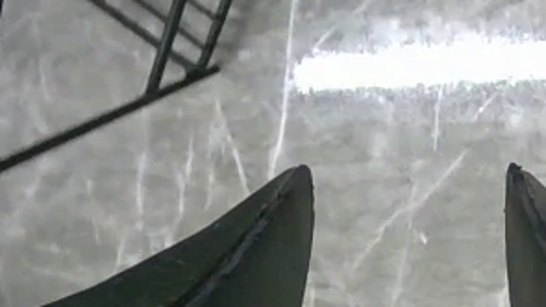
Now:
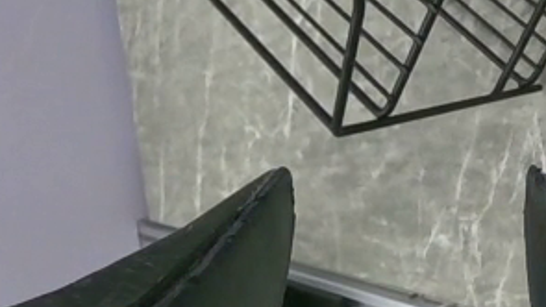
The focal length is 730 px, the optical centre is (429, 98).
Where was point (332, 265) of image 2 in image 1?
[1, 306]
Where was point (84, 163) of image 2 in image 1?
out of view
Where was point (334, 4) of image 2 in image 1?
out of view
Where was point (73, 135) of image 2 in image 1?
out of view
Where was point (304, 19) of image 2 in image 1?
out of view
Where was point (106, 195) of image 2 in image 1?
out of view
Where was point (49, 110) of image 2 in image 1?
out of view
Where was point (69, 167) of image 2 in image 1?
out of view
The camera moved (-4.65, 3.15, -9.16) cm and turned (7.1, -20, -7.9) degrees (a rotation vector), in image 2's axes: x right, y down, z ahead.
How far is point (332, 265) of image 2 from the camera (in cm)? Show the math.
Same point in image 1: (1, 306)
Lens distortion: too large to triangulate
Depth ≈ 64.2 cm
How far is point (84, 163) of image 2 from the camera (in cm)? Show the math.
Same point in image 1: out of view, so can't triangulate
Depth ≈ 84.2 cm
